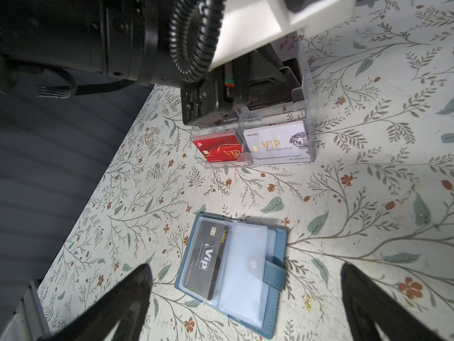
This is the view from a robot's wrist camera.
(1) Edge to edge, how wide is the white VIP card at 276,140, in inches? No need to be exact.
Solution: 2 in
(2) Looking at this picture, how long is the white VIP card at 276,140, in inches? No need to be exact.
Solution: 3 in
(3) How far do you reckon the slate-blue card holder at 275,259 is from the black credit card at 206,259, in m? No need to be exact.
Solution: 0.10 m
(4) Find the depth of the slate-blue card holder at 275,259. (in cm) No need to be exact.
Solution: 23 cm
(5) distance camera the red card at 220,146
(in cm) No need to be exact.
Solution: 31 cm
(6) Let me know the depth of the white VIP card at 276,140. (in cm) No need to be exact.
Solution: 26 cm
